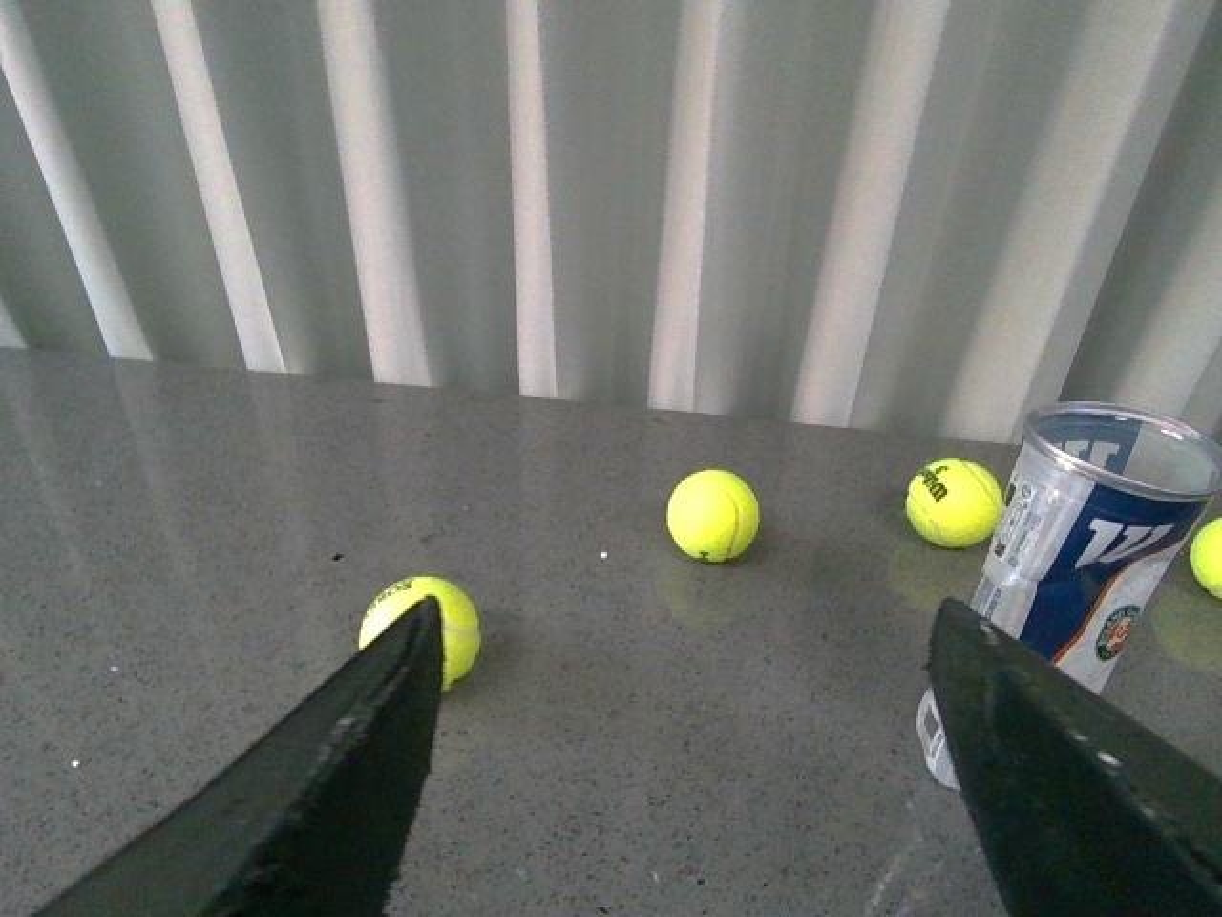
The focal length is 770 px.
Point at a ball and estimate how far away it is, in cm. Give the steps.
Pixel: (715, 507)
Edges: (713, 470), (713, 562)
Apparent size = 562 - 470 = 92 px
Actual size ≈ 6.5 cm
Depth = focal length · actual size / apparent size = 770 · 6.5 / 92 = 54.4 cm
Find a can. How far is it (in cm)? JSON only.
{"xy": [1114, 482], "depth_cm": 28.5}
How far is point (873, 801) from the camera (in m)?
0.392
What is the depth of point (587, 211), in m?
0.675
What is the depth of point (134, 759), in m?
0.389
